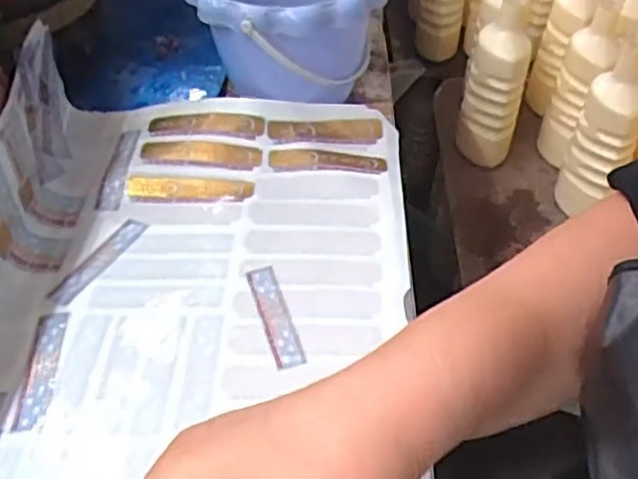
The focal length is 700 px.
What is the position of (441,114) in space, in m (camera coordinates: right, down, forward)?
(0.199, -0.204, 1.126)

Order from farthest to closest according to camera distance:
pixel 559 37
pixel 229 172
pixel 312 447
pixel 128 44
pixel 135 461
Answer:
pixel 559 37, pixel 128 44, pixel 229 172, pixel 135 461, pixel 312 447

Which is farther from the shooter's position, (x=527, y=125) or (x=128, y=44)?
(x=527, y=125)

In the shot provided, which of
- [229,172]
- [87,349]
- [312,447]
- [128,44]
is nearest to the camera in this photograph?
[312,447]

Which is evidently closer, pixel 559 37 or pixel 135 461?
pixel 135 461

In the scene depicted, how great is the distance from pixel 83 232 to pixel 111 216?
0.02 meters

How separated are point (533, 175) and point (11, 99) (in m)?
0.74

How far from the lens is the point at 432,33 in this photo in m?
1.20

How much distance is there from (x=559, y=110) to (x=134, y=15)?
552mm

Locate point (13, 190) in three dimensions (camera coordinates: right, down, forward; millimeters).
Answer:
(-197, -32, 463)

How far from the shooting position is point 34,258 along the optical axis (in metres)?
0.48

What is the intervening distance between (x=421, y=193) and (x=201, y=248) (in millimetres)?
997

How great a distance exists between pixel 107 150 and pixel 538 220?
1.936 feet

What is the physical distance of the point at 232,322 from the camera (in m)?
0.43

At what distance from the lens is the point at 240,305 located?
44.4 centimetres

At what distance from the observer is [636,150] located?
0.82 m

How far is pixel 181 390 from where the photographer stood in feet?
1.32

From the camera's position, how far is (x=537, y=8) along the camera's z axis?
3.663 feet

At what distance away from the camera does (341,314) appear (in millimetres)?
441

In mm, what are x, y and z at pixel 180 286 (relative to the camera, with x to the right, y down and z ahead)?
(-89, 31, 457)

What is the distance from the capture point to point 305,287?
45.4cm

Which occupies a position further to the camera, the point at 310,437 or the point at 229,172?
the point at 229,172

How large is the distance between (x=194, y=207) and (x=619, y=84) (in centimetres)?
54.0
